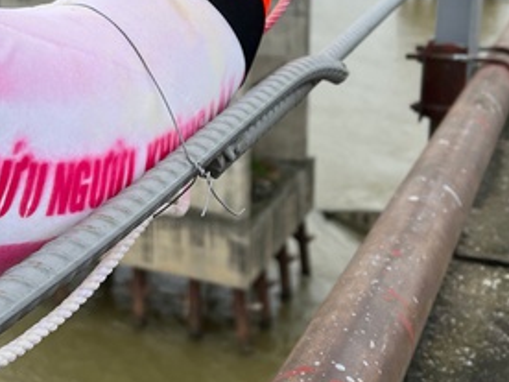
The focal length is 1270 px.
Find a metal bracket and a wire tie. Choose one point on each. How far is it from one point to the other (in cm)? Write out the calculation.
Metal bracket: at (458, 74), depth ≈ 165.4 cm
Wire tie: at (174, 120), depth ≈ 79.9 cm
Difference across the image ≈ 34.4 cm
Depth difference = 165.4 - 79.9 = 85.5 cm
Straight-line distance = √(difference across the image² + depth difference²) = √(34.4² + 85.5²) = 92.2 cm
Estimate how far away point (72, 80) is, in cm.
72.3
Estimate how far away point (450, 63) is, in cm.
165.4
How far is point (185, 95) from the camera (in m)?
0.82
